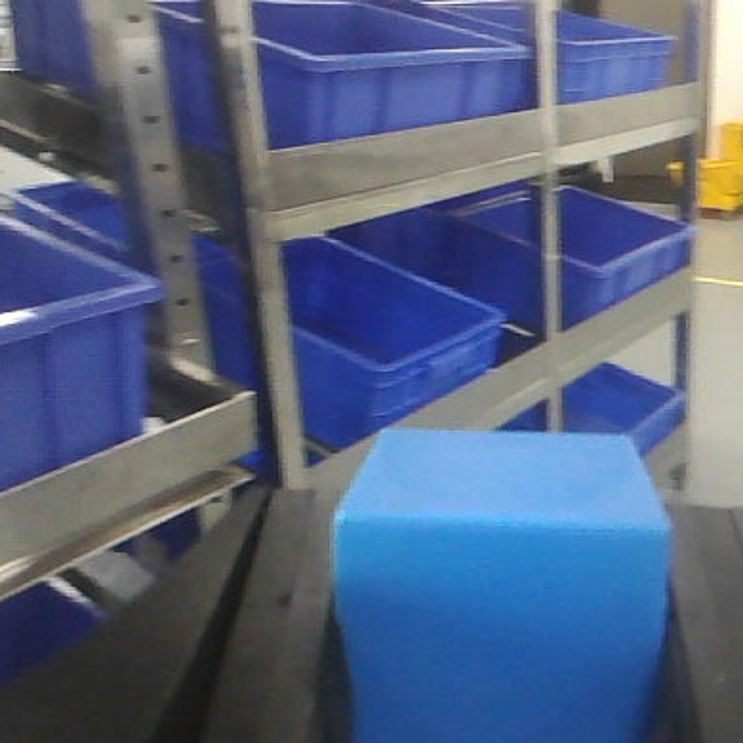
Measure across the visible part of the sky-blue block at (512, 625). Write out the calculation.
True size ≈ 3.3 cm
Opposite edges: (339, 621), (663, 629)
Size in the image = sqrt((663 - 339)^2 + (629 - 621)^2) = 324 px
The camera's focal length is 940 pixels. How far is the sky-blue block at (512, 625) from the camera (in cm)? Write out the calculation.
Depth = focal length * true size / size in the image = 940 * 3.3 / 324 = 9.6 cm
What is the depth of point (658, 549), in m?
0.094
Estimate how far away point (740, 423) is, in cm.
269.3
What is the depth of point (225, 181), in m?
1.101
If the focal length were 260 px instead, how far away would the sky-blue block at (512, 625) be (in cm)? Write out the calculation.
Depth = focal length * true size / size in the image = 260 * 3.3 / 324 = 2.6 cm
